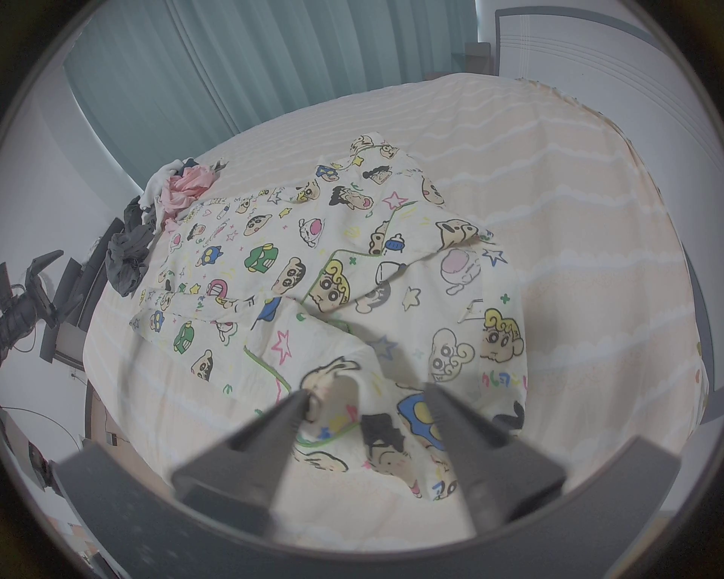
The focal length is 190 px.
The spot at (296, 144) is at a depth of 0.443 m.
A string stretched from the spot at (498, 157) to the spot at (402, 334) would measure 0.279 m.
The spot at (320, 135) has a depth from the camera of 0.439 m.
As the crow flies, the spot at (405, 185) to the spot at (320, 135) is 0.414 m.
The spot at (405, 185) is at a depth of 0.206 m.
